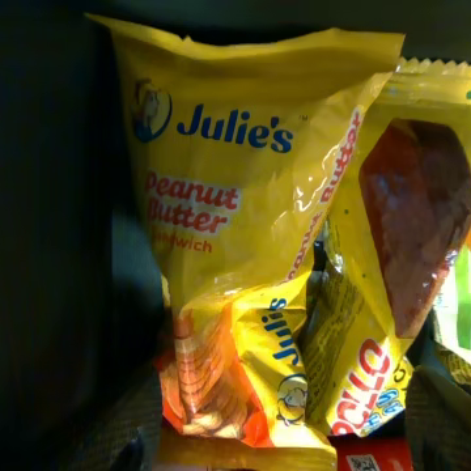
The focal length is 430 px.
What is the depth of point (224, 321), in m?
0.095
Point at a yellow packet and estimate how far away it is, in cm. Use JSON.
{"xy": [244, 113], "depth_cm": 8.1}
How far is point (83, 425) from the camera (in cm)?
6.5
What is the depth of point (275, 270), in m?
0.088
